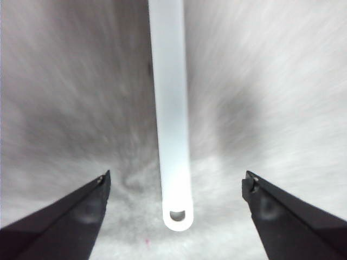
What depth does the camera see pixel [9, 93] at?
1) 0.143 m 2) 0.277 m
1) 0.143 m
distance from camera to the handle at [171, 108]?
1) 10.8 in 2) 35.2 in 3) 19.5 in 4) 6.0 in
4) 6.0 in
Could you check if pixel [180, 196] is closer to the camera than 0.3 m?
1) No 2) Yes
2) Yes
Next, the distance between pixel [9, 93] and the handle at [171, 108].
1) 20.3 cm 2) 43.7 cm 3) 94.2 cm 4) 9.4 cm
4) 9.4 cm
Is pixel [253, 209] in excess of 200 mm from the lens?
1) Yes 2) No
2) No
